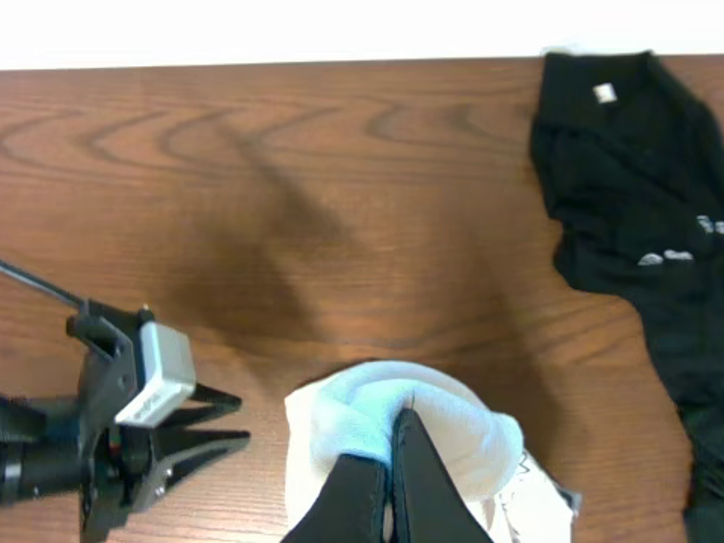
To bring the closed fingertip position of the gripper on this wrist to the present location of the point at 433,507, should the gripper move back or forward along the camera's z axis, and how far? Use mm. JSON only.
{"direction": "back", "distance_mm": 35}

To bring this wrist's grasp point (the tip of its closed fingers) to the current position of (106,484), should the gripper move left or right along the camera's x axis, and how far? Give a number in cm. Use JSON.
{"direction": "left", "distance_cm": 14.3}

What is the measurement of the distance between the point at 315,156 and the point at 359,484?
51.0cm

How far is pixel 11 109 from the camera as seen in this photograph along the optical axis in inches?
23.96

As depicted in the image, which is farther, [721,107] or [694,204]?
[721,107]

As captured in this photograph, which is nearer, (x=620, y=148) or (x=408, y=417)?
(x=408, y=417)

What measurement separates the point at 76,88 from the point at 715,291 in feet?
2.42

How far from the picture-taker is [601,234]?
45.9cm

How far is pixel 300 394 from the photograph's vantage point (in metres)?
0.47

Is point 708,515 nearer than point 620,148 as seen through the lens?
Yes

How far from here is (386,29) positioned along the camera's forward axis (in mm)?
529

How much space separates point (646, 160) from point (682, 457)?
28.6cm

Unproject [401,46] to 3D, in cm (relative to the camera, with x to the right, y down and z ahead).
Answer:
(4.6, -25.6, 55.0)

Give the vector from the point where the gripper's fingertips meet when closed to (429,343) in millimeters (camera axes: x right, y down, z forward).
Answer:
(61, 35, 381)

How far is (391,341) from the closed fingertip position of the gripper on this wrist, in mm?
388

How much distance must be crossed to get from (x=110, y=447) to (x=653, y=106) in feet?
1.89

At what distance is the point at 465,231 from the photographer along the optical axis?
1.655ft

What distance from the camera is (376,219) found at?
51.9 centimetres

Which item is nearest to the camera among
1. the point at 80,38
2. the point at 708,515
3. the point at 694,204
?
the point at 708,515

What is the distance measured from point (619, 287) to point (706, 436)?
147mm

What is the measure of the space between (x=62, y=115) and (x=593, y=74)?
0.62m

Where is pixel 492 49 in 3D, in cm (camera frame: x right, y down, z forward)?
(14.9, -25.4, 54.7)

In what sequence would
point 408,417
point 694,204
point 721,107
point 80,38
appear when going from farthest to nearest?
point 80,38 → point 721,107 → point 694,204 → point 408,417

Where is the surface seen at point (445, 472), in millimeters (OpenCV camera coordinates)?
(12, 28, 68)

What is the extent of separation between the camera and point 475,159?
52.6 cm

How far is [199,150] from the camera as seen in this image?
56.5 cm

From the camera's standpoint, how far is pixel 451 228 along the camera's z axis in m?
0.51
